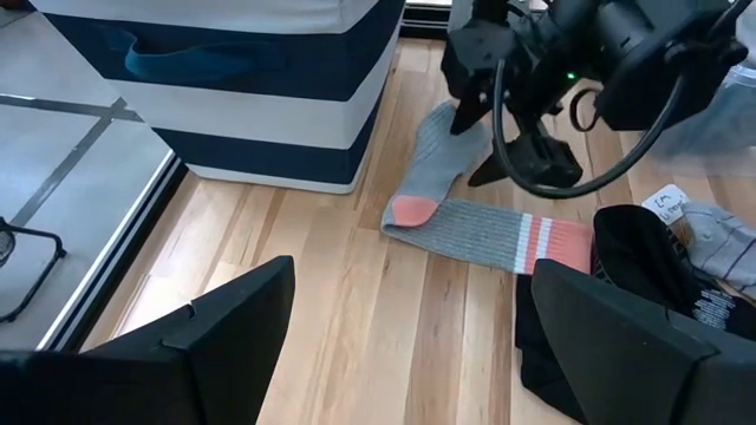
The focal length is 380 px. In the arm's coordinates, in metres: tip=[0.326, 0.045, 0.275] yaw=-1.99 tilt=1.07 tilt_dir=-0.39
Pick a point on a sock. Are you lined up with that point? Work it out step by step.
Sock: pixel (500, 237)
Where the gripper would land if lowered straight down: below the image
Error right in the image: about 0.113 m
Error up in the image: about 0.211 m
Image right, in the arm's axes = (cos(yaw), sin(yaw)) = (cos(-1.99), sin(-1.99)) = (-0.407, -0.913)
Image up, in the arm's axes = (-sin(yaw), cos(yaw)) = (0.913, -0.407)
Move = error right * image right + error up * image up = 0.113 * (-0.407, -0.913) + 0.211 * (0.913, -0.407) = (0.147, -0.189) m
Goal = tip + move = (0.326, 0.045) + (0.147, -0.189) = (0.473, -0.144) m
Distance to move = sqrt(0.147^2 + (-0.189)^2) = 0.239 m
Lined up (within 0.02 m)? 0.239 >= 0.02, so no
